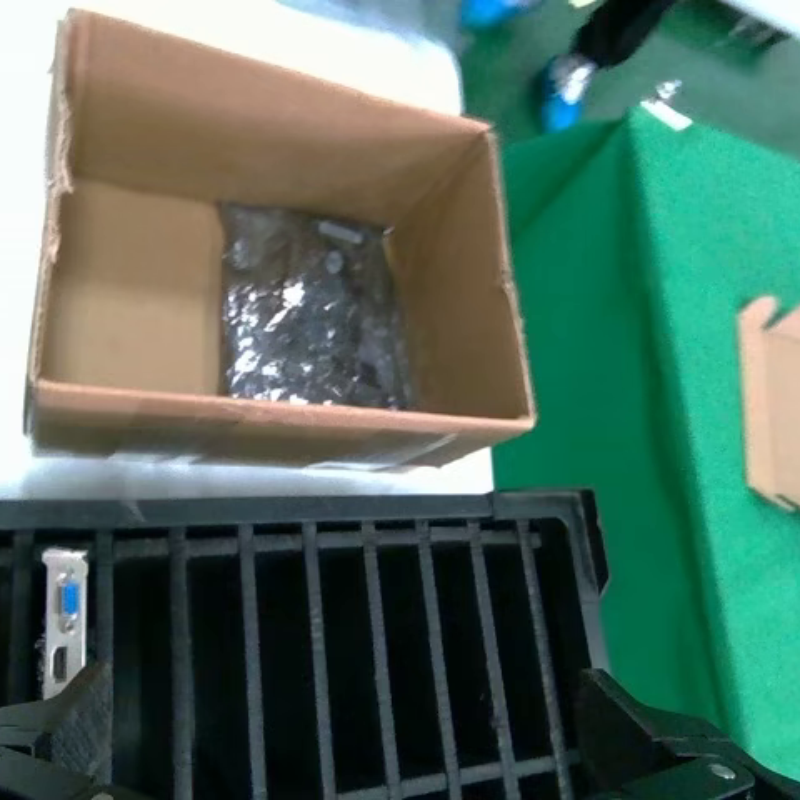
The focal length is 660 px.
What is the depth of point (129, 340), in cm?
50.4
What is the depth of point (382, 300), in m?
0.579
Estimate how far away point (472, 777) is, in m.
0.379
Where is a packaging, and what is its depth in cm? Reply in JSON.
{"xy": [170, 125], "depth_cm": 47.9}
